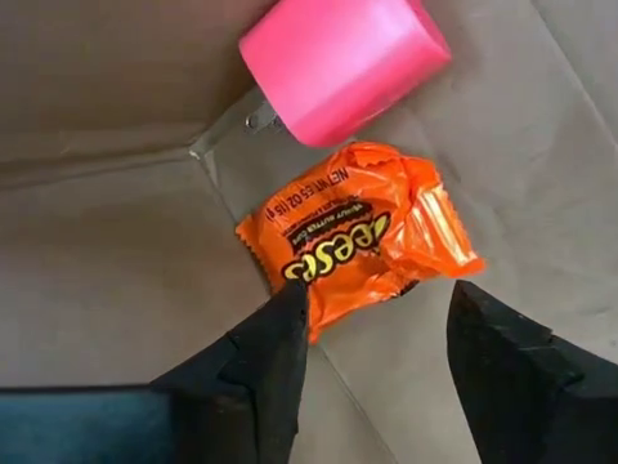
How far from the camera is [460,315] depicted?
0.089 metres

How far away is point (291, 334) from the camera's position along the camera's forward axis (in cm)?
7.7

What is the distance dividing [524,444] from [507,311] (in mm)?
26

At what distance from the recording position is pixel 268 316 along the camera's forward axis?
82mm

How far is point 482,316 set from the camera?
7.9 cm

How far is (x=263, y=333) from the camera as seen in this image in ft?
0.244

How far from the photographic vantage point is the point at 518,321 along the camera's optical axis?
77mm

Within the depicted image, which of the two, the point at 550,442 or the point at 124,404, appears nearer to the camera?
the point at 124,404

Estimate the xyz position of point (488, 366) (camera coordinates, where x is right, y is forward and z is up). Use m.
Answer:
(0.034, 0.076, -0.025)

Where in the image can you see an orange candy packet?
(354, 245)

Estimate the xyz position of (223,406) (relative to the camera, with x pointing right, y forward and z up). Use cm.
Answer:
(-0.9, 4.7, -1.9)

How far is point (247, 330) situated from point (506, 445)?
0.163ft

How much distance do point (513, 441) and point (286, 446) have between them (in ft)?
0.133

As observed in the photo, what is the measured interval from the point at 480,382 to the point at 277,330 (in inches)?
1.62

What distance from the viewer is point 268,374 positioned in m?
0.064

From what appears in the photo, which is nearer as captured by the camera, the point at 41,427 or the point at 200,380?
the point at 41,427

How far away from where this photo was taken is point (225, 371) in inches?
2.44
